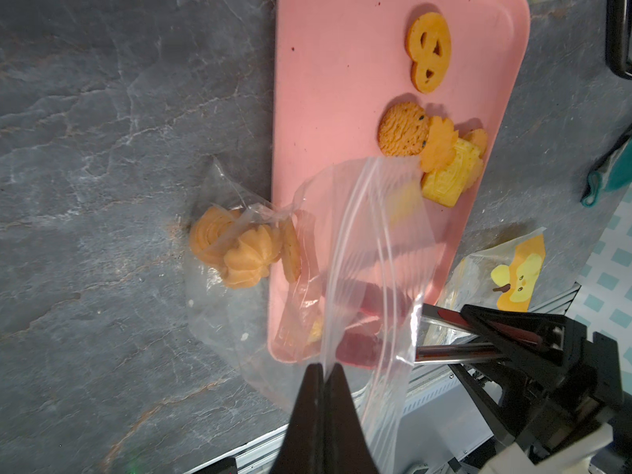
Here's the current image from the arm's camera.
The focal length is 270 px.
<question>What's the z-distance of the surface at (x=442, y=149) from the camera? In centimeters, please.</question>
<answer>Roughly 21.8cm.</answer>
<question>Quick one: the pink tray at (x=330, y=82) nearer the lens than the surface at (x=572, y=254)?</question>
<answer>Yes.</answer>
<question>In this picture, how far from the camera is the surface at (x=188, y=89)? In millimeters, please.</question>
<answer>Roughly 145mm.</answer>
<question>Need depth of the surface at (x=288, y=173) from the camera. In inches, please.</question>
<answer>Roughly 7.4in.</answer>
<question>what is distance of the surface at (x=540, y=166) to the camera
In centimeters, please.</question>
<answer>Roughly 33.5cm.</answer>
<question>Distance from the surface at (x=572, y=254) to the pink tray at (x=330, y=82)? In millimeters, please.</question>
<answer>Roughly 639mm.</answer>
